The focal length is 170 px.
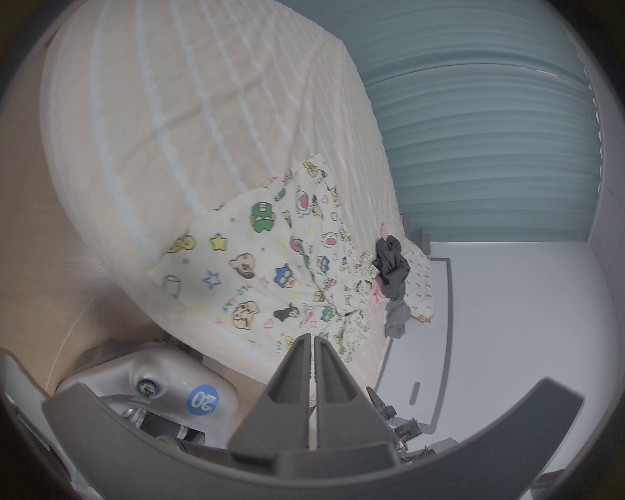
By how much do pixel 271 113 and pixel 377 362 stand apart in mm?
1234

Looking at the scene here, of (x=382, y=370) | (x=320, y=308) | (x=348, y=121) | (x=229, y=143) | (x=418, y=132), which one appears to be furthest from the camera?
(x=418, y=132)

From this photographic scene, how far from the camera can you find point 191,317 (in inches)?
7.37

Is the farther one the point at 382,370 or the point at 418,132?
the point at 418,132

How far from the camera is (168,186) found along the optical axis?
159mm

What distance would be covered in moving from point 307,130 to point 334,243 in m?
0.297

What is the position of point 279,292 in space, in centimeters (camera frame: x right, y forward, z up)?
(-5.8, 30.5, -7.7)

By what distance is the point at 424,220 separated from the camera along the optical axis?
166.6 cm

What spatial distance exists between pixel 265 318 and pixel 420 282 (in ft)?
4.383

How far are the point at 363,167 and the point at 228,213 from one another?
0.650m

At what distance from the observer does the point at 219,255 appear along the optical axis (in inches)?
8.15

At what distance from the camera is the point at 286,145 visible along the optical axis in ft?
1.012

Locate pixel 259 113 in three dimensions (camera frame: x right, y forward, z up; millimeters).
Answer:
(-97, 255, 256)

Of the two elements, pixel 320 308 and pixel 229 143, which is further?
pixel 320 308

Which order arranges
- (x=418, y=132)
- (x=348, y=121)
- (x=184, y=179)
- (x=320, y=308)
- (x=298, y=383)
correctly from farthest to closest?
(x=418, y=132), (x=348, y=121), (x=320, y=308), (x=184, y=179), (x=298, y=383)

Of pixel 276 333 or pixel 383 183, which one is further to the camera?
pixel 383 183

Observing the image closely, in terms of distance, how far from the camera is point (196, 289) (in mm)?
190

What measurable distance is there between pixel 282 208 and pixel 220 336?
9.37 inches

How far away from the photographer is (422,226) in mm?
1725

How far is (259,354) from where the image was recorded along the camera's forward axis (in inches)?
10.50

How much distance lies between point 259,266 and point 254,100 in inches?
12.15

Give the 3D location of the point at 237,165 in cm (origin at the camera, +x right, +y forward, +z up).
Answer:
(-11.5, 23.3, 13.2)

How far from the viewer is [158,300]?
159mm
